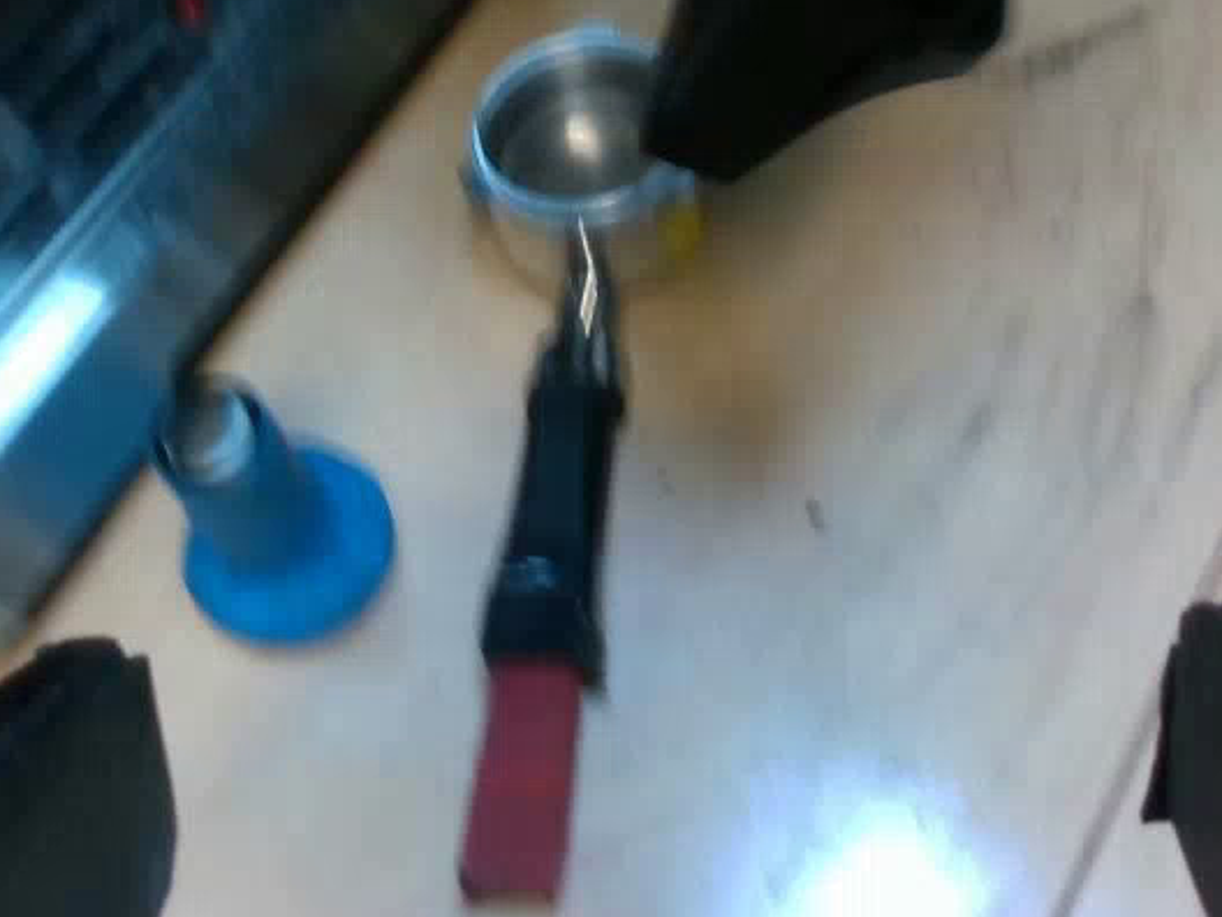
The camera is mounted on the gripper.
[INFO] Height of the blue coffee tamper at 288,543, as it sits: 6.9 cm
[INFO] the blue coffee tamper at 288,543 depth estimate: 31.8 cm
